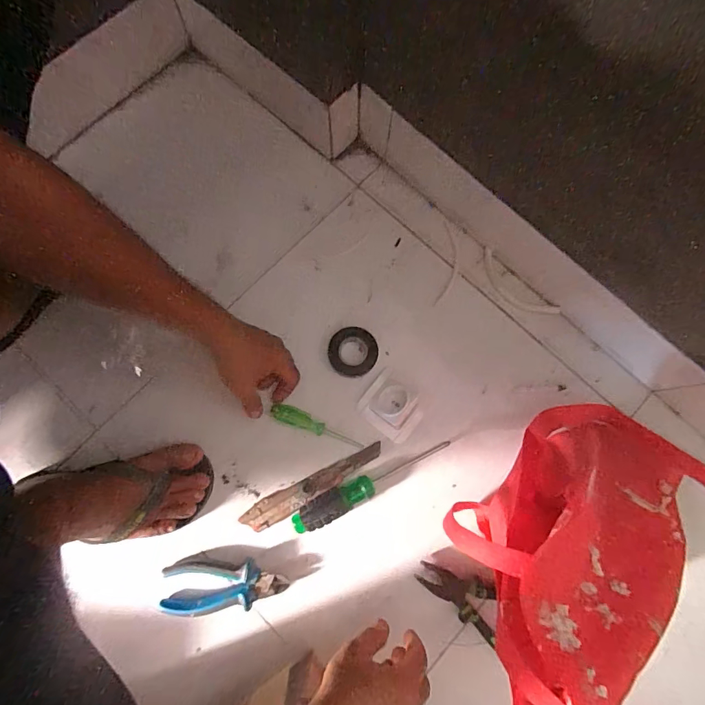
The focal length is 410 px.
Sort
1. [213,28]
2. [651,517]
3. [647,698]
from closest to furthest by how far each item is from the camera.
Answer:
[651,517]
[647,698]
[213,28]

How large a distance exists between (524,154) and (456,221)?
13.5 centimetres

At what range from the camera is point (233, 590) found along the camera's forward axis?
479 millimetres

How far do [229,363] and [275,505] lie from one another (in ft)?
0.597

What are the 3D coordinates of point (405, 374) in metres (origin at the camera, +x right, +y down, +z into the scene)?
(0.071, 0.029, 0.550)

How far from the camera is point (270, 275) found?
58.9 centimetres

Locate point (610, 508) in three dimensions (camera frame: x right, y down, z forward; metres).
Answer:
(0.291, 0.175, 0.464)

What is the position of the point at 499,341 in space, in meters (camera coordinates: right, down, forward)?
(0.202, -0.016, 0.568)

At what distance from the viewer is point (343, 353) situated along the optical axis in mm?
543

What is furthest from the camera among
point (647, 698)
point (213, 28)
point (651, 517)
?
point (213, 28)

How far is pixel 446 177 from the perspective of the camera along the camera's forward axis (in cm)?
58.0

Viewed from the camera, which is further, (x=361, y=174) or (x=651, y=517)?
(x=361, y=174)

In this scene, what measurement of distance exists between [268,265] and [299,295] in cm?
6.5

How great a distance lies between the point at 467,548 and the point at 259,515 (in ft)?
0.812

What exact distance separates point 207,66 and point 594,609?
0.833 metres

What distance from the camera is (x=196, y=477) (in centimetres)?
49.7

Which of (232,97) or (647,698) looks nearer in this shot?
(647,698)

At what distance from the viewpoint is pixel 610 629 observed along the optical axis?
0.369 metres

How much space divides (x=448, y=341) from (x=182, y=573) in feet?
1.439

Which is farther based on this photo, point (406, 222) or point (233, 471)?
point (406, 222)

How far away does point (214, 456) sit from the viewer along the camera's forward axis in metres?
0.531

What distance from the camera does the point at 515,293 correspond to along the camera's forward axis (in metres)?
0.576

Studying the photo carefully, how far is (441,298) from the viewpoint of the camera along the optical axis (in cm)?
57.8
